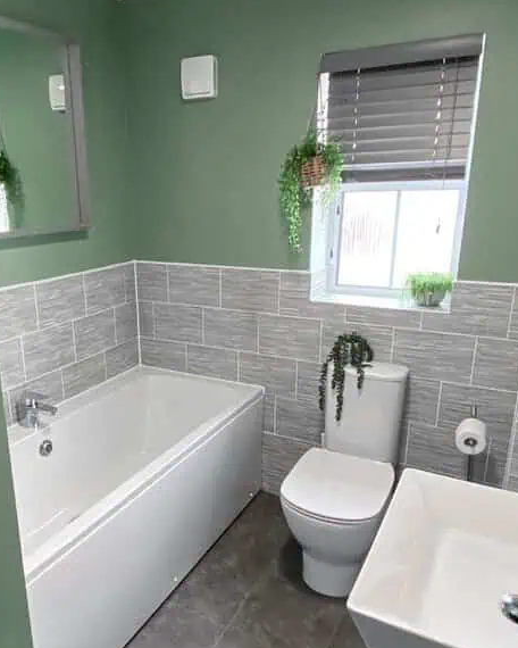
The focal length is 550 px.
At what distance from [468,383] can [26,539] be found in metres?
1.97

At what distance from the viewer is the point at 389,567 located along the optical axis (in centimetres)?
116

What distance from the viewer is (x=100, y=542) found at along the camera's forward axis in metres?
1.66

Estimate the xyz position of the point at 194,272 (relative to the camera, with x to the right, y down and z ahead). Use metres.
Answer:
(-0.34, -0.25, 2.80)

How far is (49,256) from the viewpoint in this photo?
2385 millimetres

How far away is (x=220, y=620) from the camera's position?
2019mm

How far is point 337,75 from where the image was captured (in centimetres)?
243

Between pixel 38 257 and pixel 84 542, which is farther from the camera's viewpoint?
pixel 38 257

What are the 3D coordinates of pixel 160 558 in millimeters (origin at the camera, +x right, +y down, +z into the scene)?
(-380, 893, 2000)

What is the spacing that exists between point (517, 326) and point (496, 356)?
5.4 inches

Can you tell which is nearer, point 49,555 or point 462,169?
point 49,555

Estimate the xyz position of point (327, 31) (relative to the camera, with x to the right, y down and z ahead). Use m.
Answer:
(0.26, -1.18, 2.37)

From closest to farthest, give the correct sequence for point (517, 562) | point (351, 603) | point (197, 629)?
point (351, 603), point (517, 562), point (197, 629)

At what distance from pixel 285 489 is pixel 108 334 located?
4.03 ft

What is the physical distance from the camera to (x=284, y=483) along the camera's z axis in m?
2.15

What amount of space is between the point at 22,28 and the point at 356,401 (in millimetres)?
2054

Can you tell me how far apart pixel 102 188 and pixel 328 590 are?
206 cm

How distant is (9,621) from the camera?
3.54 ft

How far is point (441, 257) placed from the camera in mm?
2511

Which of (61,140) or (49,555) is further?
(61,140)

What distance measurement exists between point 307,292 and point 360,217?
1.37 feet

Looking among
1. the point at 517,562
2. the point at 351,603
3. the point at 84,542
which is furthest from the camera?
the point at 84,542

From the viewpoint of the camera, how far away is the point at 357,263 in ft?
8.84
